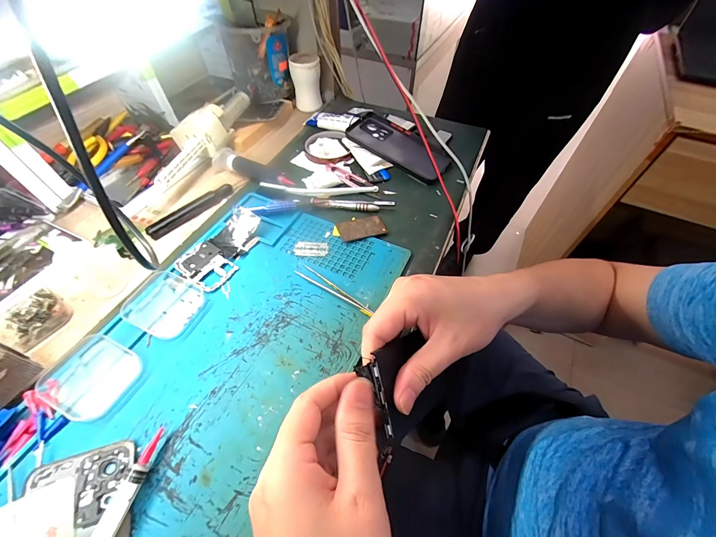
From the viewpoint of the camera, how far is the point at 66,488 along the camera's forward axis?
0.748ft

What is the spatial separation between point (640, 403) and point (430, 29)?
4.705 ft

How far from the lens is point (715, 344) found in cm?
24.8

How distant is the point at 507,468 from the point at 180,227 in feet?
1.703

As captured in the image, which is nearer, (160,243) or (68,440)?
(68,440)

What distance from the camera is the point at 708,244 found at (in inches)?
42.13

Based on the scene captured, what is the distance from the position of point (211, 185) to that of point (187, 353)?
0.266 metres

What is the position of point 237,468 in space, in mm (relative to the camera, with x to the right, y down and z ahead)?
(-95, 159, 242)

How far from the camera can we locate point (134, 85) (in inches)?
19.08

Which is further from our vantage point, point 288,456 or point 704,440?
point 704,440

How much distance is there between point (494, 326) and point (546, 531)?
22.0 centimetres

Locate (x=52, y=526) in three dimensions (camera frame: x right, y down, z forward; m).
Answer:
(-0.215, 0.182, 0.214)

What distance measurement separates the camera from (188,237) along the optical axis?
0.391 m

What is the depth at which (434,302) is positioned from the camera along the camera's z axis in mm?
211

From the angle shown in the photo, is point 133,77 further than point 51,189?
Yes

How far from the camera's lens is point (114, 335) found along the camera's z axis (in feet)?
1.017

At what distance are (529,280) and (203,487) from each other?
1.029ft

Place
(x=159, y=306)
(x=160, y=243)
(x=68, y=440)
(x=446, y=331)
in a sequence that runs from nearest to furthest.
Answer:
(x=446, y=331), (x=68, y=440), (x=159, y=306), (x=160, y=243)

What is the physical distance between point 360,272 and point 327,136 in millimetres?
294

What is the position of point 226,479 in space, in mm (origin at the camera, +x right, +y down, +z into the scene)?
(-103, 165, 238)

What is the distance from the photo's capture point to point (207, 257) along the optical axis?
36.1 centimetres

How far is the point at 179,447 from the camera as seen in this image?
0.250 metres

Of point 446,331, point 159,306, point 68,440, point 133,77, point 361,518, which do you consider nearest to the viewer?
point 361,518
